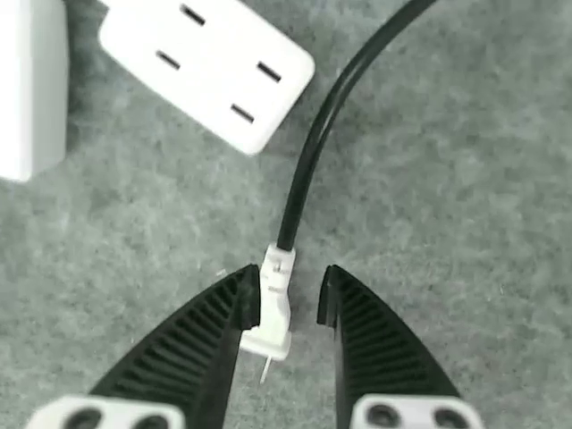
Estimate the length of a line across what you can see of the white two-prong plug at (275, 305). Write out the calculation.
Physical size ≈ 3.7 cm
Opposite edges: (262, 355), (291, 250)
Size in the image = √((291 − 262)² + (355 − 250)²) = 109 px
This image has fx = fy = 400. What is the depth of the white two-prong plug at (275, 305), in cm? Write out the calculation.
Distance = focal length × physical size / size in the image = 400 × 3.7 / 109 = 13.6 cm
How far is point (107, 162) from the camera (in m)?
0.128
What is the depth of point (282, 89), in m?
0.100
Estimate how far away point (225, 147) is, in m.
0.126
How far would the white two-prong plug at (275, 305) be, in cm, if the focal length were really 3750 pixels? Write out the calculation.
Distance = focal length × physical size / size in the image = 3750 × 3.7 / 109 = 127.3 cm
